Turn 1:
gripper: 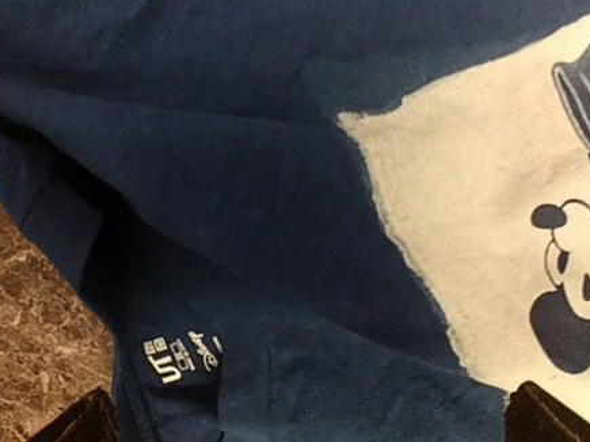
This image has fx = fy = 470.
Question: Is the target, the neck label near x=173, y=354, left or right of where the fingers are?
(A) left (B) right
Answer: (A)

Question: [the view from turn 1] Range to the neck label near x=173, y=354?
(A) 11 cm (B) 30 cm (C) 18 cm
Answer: (C)

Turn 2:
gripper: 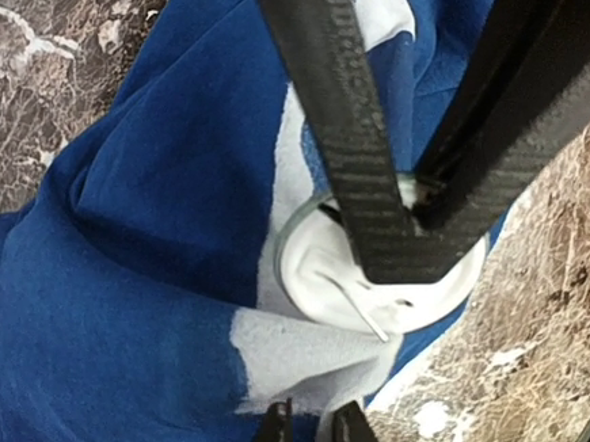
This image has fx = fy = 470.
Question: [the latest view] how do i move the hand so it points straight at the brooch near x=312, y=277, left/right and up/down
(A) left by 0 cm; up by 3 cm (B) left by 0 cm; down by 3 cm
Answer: (A)

